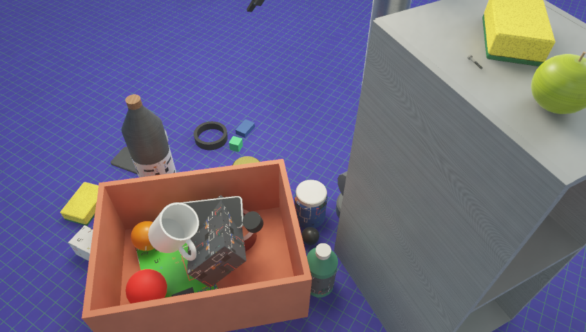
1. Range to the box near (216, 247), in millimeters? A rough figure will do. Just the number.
841
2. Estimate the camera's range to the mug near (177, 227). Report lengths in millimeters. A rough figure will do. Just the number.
917
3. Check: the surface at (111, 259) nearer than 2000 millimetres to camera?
Yes.
